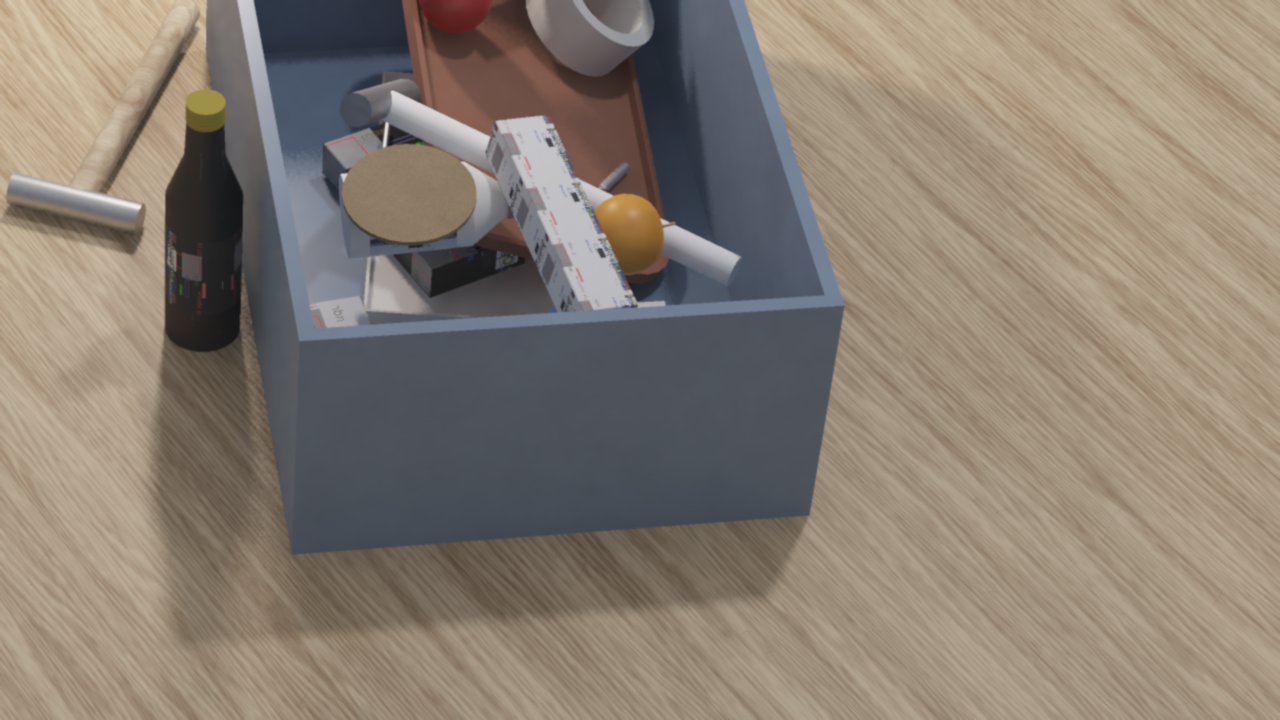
- I want to know how far the bottle at column 203, row 234 is from the camera. [m]
- 2.99 m
- I want to know how far the box at column 556, row 217 is from the camera. [m]
- 2.97 m
- How far is it from the box at column 556, row 217 over to the hammer at column 111, row 141 (m)?
- 0.45 m
- Judge whether pixel column 328, row 9 lies more than 1.9 m away from the camera. (yes/no)
- yes
